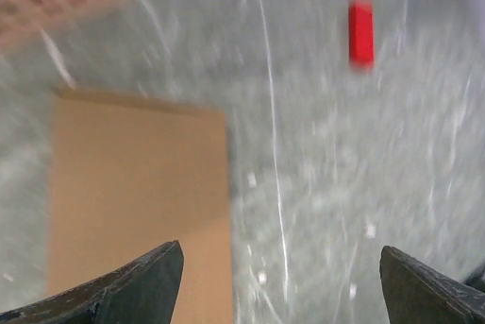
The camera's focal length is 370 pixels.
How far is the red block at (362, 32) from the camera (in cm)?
47.8
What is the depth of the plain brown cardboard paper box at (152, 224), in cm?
29.1
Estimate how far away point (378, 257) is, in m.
0.421
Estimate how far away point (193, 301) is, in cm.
31.8
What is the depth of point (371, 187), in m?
0.434
